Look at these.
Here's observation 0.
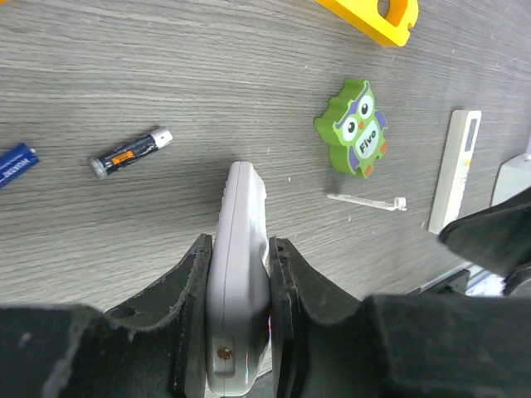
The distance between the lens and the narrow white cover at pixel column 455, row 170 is 42cm.
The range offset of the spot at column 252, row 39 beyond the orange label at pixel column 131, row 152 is 4cm.
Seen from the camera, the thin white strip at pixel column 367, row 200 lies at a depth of 32cm.
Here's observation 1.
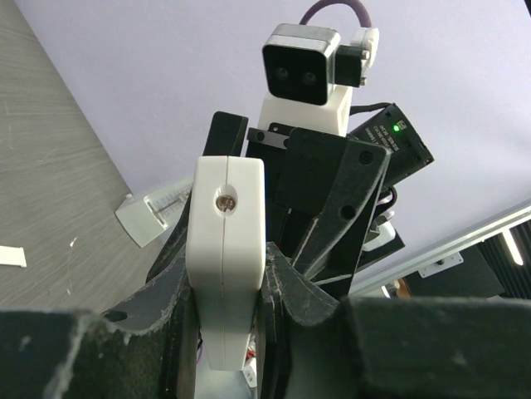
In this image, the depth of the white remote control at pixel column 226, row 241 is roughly 9cm.
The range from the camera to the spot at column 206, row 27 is 77cm.
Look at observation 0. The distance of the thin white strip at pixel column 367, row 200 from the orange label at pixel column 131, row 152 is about 22cm.
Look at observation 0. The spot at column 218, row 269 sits 11cm from the camera.
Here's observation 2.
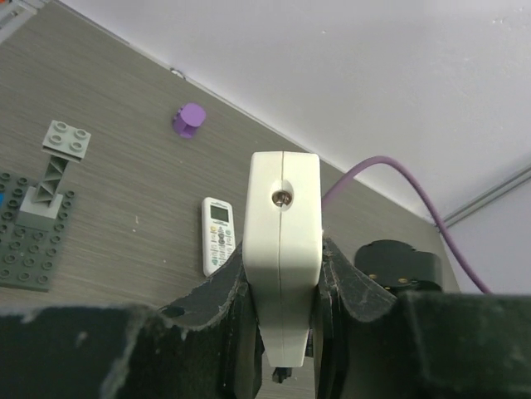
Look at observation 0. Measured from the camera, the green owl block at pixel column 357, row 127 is 27cm away.
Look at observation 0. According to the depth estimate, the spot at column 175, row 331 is 6cm from the camera.
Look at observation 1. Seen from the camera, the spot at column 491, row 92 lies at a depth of 79cm.
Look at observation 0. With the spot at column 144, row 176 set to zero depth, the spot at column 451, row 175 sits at 23cm.
